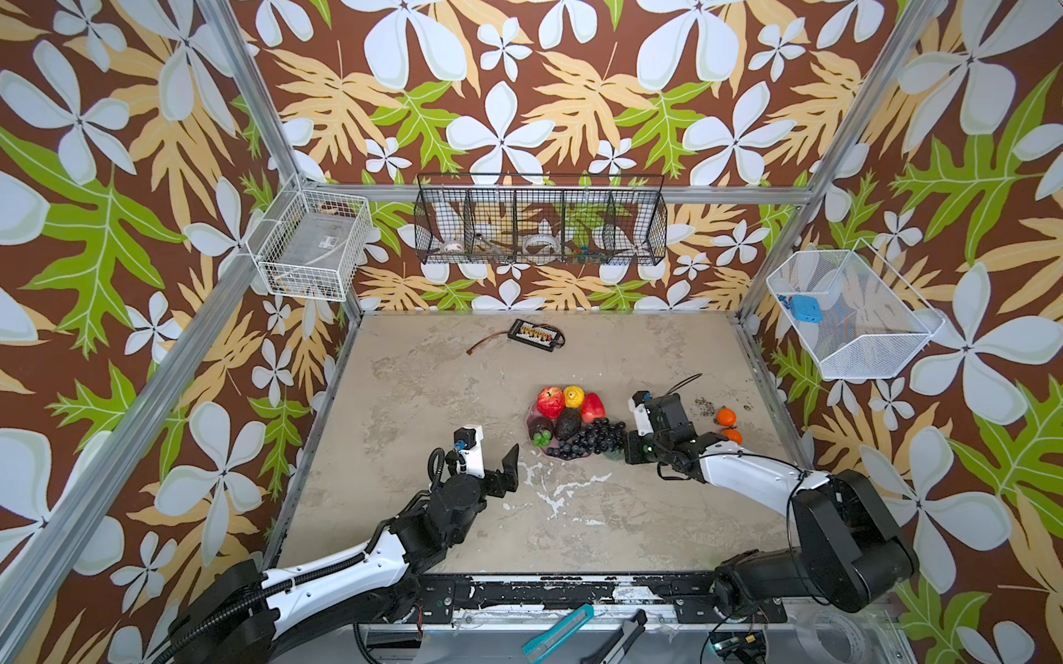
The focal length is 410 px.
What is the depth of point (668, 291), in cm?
121.3
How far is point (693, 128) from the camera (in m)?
0.848
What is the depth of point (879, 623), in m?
0.736
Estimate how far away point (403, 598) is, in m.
0.648
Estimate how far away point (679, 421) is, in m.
0.721
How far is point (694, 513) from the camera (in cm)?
86.3
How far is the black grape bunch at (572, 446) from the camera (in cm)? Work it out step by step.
True size ≈ 9.9 cm
Opposite edges: (551, 446), (594, 446)
Size in the image = 594 - 551 = 43 px
Distance = focal length · true size / size in the image = 410 · 9.9 / 43 = 94.4 cm
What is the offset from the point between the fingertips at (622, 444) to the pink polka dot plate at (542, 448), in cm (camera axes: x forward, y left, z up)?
0.1, 18.3, -1.0
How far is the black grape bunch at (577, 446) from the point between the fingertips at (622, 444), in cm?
10.8
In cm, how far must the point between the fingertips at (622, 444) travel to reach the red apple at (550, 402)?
18.8
